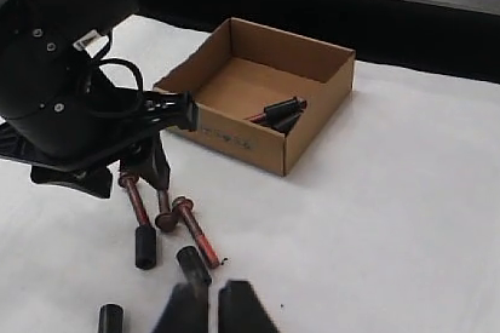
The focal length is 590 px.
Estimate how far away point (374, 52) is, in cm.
69.9
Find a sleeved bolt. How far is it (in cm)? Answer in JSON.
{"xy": [281, 112], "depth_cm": 57.4}
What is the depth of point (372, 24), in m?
0.677
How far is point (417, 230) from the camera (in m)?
0.489
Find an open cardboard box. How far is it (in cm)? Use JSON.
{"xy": [233, 135], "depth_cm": 54.1}
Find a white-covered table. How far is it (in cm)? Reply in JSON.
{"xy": [444, 218], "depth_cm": 49.5}
